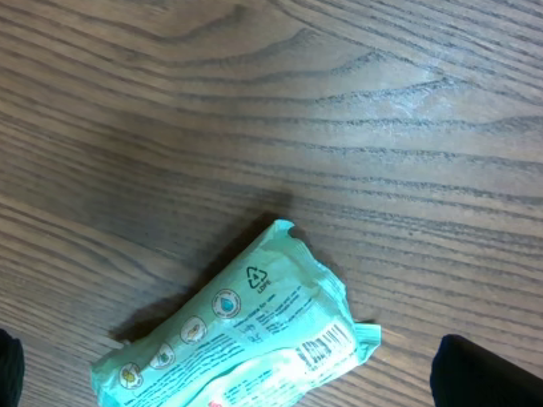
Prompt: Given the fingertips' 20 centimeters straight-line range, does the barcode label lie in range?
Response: Yes

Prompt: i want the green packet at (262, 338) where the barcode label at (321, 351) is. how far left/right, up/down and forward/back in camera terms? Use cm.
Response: Right: 2.7 centimeters; down: 0.7 centimeters; forward: 0.4 centimeters

